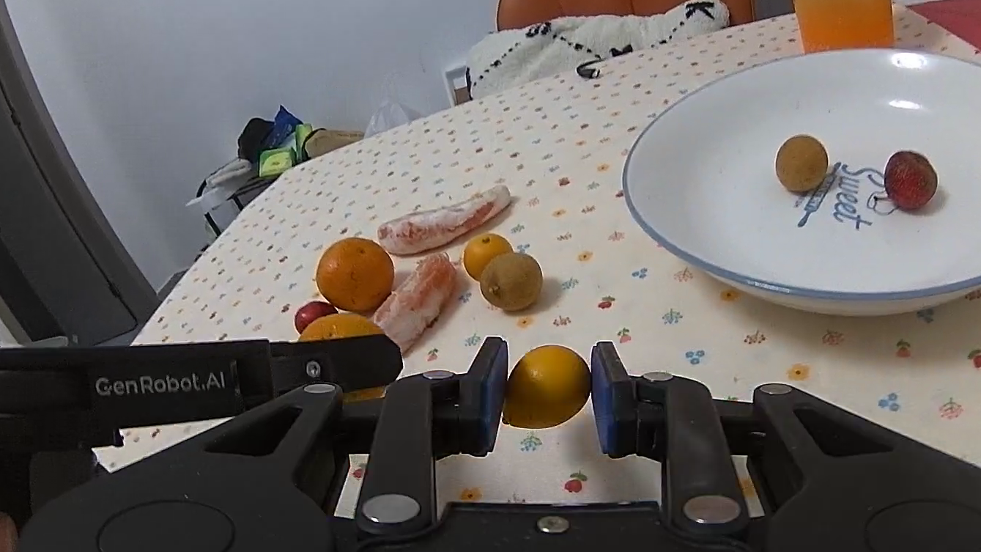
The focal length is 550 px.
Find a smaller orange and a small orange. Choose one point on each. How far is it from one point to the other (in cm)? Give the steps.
Smaller orange: pixel (486, 247), depth ≈ 26.2 cm
Small orange: pixel (355, 270), depth ≈ 27.1 cm
Difference across the image ≈ 7.1 cm
Depth difference = 27.1 - 26.2 = 0.9 cm
Total distance = √(difference across the image² + depth difference²) = √(7.1² + 0.9²) = 7.2 cm
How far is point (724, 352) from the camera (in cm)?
18.6
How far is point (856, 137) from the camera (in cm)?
25.3
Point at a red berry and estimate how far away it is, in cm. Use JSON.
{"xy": [909, 177], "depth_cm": 19.1}
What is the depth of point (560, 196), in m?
0.323
